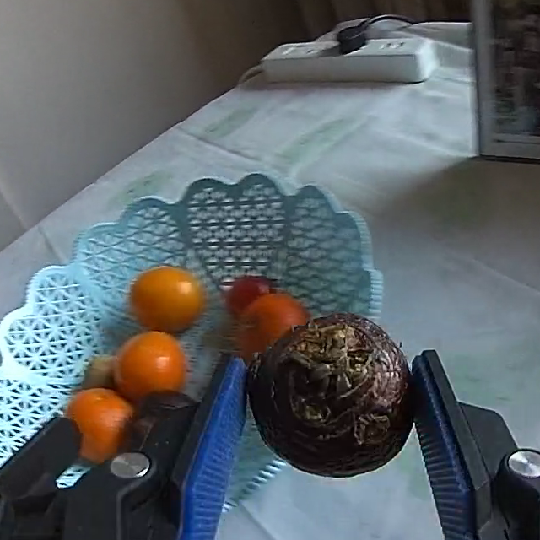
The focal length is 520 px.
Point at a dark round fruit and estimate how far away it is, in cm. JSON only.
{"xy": [330, 395], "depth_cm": 10.8}
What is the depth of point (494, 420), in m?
0.092
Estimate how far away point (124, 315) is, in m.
0.301
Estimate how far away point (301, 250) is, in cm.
28.3
